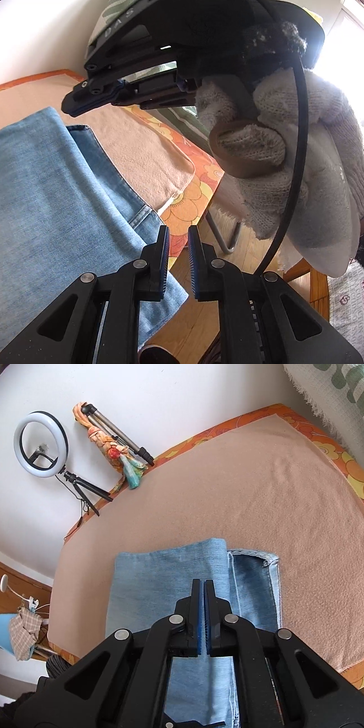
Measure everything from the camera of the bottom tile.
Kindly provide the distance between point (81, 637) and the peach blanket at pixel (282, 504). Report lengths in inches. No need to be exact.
Approx. 21 inches
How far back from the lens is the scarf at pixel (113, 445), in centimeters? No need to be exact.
Approx. 38 centimeters
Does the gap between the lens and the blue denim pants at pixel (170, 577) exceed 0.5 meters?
No
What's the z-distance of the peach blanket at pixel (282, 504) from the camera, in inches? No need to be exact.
Approx. 8 inches
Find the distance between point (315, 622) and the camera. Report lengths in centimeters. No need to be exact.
Approx. 13 centimeters
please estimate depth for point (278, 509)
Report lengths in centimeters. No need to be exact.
Approx. 22 centimeters
